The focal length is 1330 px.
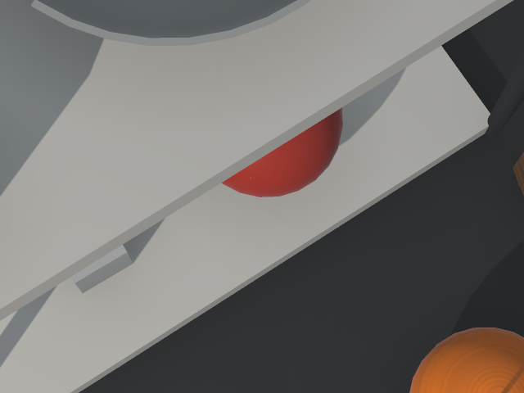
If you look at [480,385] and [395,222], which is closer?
[480,385]

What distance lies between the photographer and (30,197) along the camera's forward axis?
496mm

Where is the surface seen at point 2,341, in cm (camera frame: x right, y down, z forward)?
(-14.3, 8.0, 73.5)

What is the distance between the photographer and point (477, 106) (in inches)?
30.19

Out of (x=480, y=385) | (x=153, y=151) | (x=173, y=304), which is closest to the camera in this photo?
(x=153, y=151)

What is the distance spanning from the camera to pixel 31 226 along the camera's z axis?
19.41 inches

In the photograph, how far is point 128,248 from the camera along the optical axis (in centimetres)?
74.8

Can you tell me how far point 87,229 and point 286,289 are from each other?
280mm

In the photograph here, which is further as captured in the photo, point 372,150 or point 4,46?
point 372,150

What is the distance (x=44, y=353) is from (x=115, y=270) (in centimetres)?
6.0

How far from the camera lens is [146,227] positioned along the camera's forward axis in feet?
1.661

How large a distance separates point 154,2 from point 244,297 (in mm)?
288

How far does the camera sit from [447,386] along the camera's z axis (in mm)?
676

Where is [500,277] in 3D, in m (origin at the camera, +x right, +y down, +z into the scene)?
(0.136, 0.046, 0.759)

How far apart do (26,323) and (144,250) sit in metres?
0.077

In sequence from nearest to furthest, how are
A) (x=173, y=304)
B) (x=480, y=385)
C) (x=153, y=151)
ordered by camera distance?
1. (x=153, y=151)
2. (x=480, y=385)
3. (x=173, y=304)

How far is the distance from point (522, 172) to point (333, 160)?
108 millimetres

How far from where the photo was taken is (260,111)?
1.651ft

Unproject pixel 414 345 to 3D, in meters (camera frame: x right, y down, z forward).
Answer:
(0.086, 0.084, 0.750)

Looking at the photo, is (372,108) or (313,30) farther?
(372,108)

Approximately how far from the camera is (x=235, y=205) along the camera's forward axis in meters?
0.753

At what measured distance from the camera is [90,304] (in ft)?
2.428

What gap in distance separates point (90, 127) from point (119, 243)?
45mm
